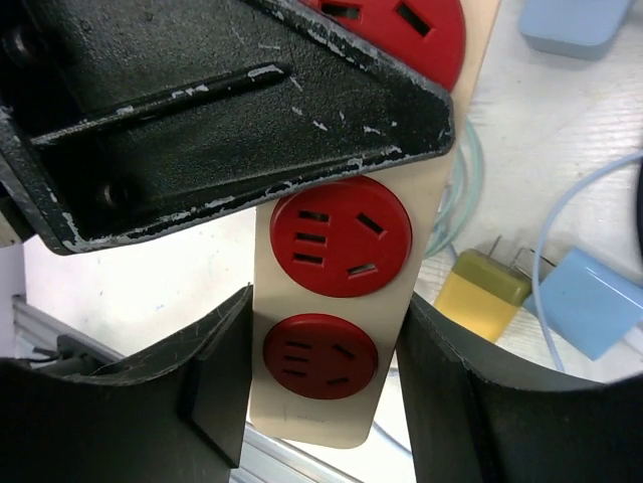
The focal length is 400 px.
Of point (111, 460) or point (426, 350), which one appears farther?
point (426, 350)

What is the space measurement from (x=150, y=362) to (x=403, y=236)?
0.203ft

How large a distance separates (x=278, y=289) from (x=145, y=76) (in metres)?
0.06

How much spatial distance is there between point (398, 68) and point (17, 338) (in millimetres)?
880

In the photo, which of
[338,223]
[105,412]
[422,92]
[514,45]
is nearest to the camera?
[105,412]

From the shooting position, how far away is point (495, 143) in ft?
0.76

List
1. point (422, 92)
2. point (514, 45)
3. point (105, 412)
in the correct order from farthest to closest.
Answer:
point (514, 45) > point (422, 92) > point (105, 412)

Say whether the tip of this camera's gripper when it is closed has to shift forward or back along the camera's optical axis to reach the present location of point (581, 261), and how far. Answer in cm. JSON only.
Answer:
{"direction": "forward", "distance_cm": 4.2}

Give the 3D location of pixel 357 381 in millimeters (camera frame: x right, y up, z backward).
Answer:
(9, -42, -124)

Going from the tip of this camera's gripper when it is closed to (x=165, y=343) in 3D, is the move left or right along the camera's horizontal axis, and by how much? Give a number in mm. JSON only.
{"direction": "left", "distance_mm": 37}

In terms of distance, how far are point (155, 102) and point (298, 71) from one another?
0.03 metres

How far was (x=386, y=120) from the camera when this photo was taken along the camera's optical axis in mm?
75

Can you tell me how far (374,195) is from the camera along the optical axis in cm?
9.1

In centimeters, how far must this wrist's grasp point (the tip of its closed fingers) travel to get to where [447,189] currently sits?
13.7

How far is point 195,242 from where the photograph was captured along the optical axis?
0.40m

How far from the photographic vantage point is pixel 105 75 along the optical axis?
0.245ft

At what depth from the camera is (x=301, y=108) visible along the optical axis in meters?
0.07

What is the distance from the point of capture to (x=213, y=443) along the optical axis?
0.09 metres

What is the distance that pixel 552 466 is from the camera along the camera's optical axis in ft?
0.16

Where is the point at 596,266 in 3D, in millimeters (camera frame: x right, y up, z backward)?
(129, -9, -189)

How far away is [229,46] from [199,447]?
3.13 inches

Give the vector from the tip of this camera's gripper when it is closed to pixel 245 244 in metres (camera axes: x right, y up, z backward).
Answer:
(-0.075, 0.021, -0.209)

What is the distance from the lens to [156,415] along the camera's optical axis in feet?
0.20

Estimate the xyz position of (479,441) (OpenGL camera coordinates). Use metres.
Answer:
(0.025, -0.032, -0.064)

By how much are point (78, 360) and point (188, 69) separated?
22.68 inches

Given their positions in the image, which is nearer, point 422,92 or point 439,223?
point 422,92
